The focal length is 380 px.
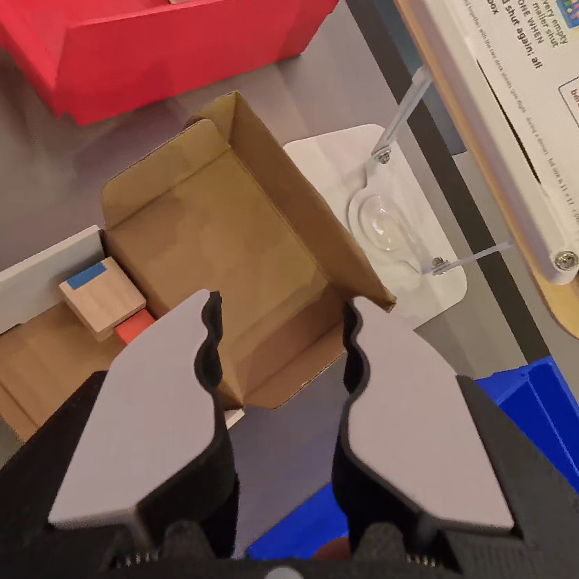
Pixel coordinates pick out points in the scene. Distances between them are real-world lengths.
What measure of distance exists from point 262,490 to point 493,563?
27.2cm

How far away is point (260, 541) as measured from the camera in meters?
0.27

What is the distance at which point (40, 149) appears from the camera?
30.6cm

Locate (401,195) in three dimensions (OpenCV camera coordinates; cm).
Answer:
(12.5, -10.1, 44.8)

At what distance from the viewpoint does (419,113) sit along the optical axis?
0.52 metres

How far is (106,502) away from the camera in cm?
5.9

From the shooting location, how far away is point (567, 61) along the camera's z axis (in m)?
0.25

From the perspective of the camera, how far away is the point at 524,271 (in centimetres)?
51.0

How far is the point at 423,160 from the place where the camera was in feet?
1.62

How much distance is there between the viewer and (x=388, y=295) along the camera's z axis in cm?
23.3

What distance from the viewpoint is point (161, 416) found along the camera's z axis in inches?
2.97

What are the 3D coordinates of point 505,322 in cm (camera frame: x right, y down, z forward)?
(26.0, 4.4, 46.6)

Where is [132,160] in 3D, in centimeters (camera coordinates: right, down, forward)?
(-13.3, -10.6, 33.5)

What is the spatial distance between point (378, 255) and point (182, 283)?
0.22m
